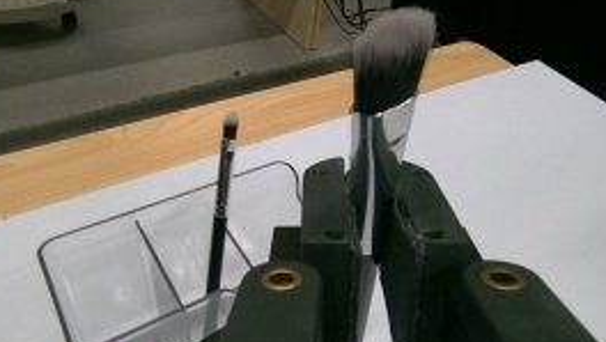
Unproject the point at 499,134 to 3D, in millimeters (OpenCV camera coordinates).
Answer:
(195, -36, 490)

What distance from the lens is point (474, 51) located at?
660 mm

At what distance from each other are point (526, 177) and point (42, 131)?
128.2 centimetres

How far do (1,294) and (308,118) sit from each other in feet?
1.005

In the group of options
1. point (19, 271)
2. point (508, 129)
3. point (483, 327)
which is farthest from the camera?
point (508, 129)

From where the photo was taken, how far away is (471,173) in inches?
17.40

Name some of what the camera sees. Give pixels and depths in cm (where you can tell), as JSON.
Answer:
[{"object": "thin black brush", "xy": [219, 207], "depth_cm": 25.1}, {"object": "makeup brush", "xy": [389, 88]}]

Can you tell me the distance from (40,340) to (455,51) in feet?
1.869

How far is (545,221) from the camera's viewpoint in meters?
0.405

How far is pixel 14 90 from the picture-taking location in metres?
1.462

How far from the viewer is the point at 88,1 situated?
1.926 m

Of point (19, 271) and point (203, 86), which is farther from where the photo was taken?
point (203, 86)

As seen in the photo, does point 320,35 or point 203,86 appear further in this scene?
point 320,35

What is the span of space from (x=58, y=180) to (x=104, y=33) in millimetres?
1514

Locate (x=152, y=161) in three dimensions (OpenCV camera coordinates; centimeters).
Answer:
(-13.1, -0.8, 43.8)

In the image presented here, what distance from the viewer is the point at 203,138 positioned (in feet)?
1.542

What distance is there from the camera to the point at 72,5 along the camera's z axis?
73.60 inches

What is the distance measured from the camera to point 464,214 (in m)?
0.402
